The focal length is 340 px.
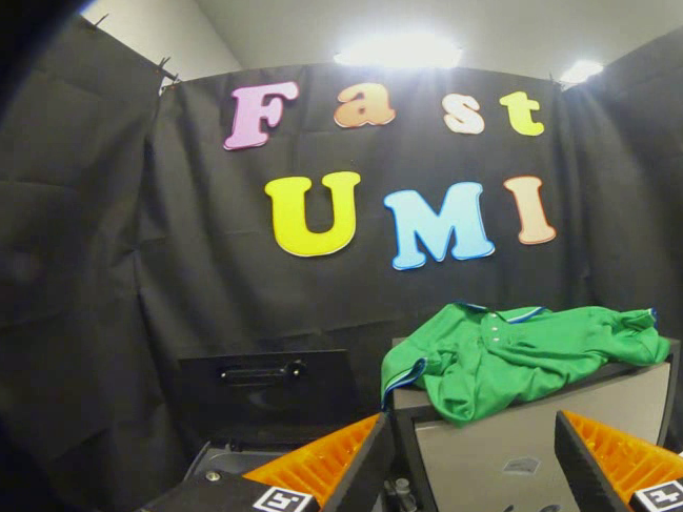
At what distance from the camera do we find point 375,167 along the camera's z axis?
121.6 cm

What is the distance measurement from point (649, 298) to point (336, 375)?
1039mm

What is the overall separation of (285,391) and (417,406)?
0.370 metres

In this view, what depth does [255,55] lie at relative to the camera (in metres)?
2.067

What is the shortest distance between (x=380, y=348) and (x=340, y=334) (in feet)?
0.467

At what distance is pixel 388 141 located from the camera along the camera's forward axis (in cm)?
122.8

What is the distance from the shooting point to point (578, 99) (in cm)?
113.5

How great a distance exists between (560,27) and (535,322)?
2.332 m

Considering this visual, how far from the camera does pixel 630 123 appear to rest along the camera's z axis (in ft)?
2.812

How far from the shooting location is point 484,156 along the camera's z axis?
1.191m

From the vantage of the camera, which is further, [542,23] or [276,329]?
[542,23]

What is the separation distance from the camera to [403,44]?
188.0 centimetres

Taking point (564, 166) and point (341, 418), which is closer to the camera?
point (341, 418)

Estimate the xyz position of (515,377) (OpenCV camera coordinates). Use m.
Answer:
(0.158, 0.136, 0.279)

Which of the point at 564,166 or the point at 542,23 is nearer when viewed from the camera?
the point at 564,166

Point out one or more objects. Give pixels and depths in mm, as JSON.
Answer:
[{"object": "grey cabinet", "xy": [533, 482], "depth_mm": 286}, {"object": "washing machine lid", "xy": [264, 393], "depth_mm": 608}, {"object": "green shirt", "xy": [521, 354], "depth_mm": 331}]

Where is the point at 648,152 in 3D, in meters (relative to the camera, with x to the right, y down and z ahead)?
(1.005, -0.456, 0.789)

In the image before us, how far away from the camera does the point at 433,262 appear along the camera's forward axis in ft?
3.768
